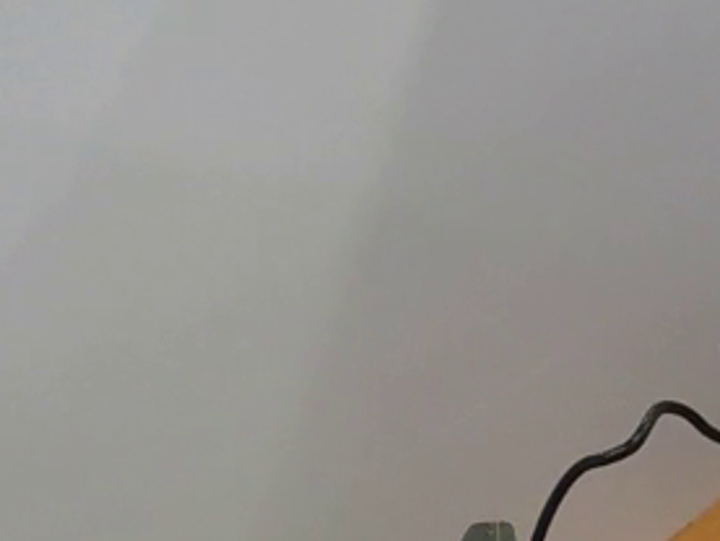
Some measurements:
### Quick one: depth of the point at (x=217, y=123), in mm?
742 mm

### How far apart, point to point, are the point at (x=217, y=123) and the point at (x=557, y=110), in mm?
271 mm

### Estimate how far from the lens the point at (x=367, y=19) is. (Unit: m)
0.780 m

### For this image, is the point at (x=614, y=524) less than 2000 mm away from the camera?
yes

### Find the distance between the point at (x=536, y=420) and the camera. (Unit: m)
0.903 m

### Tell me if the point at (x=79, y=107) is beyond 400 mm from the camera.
yes

